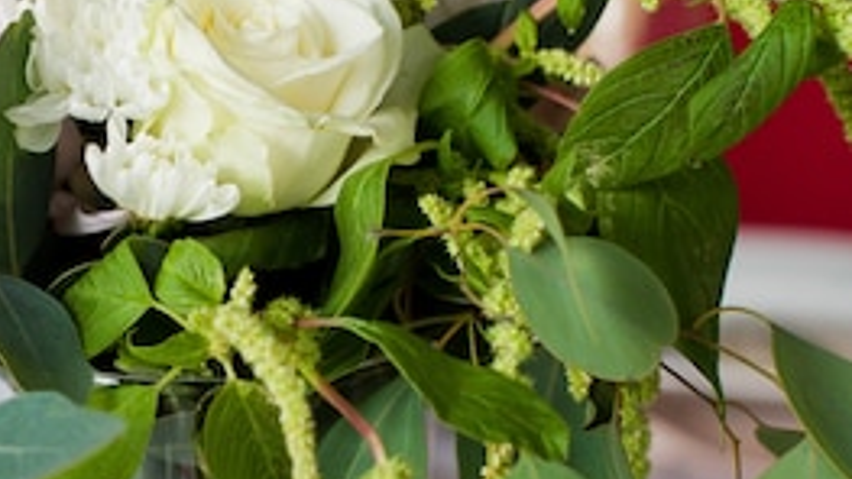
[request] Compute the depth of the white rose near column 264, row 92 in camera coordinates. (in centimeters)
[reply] Roughly 85.3 centimeters.
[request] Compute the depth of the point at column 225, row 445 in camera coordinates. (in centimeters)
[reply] Roughly 85.1 centimeters.
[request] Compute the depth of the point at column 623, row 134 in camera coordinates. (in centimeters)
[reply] Roughly 83.9 centimeters.
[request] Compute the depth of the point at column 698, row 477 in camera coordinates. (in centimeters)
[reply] Roughly 139.2 centimeters.
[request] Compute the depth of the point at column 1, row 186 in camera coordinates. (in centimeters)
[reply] Roughly 88.0 centimeters.
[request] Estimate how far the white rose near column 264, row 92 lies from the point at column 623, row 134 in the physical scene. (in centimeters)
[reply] Straight line: 7.7 centimeters.
